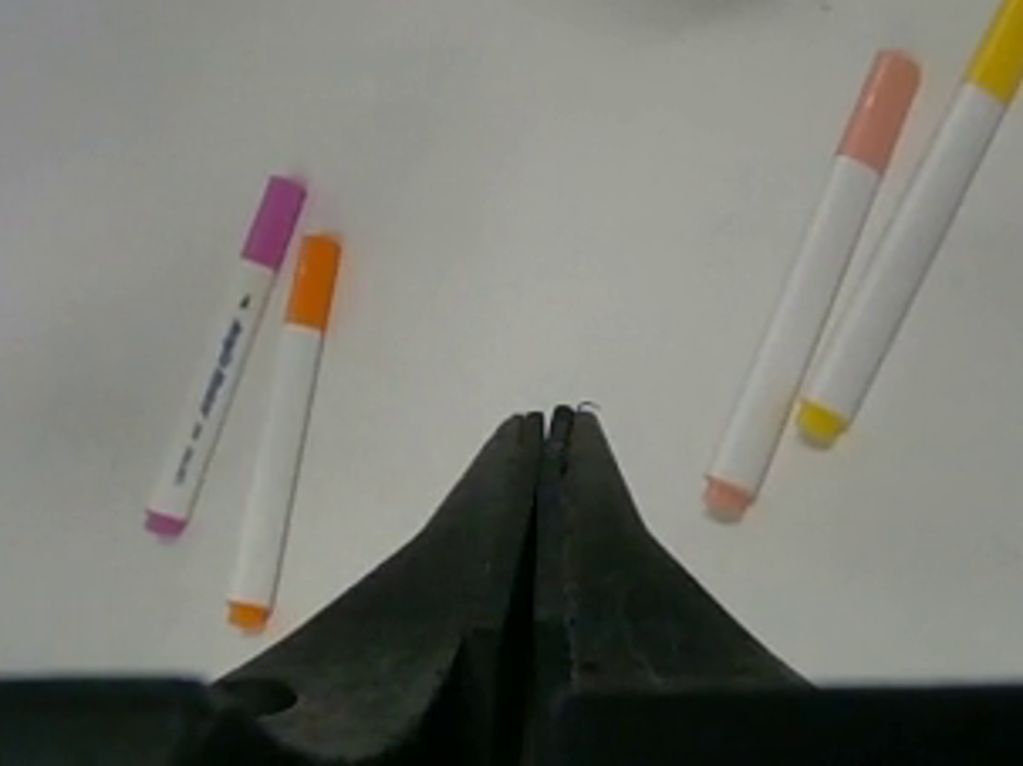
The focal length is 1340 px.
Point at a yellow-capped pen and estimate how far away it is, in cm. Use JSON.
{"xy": [866, 332], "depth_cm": 31.4}
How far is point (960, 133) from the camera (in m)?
0.319
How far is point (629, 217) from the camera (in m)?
0.368
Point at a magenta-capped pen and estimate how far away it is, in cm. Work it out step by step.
Pixel: (278, 210)
Edges: (159, 535), (290, 180)
Size in the image = sqrt((290 - 159)^2 + (535 - 180)^2) = 378 px
Physical size: about 12.1 cm
Depth = focal length * physical size / size in the image = 1340 * 12.1 / 378 = 42.9 cm
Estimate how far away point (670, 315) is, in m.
0.351
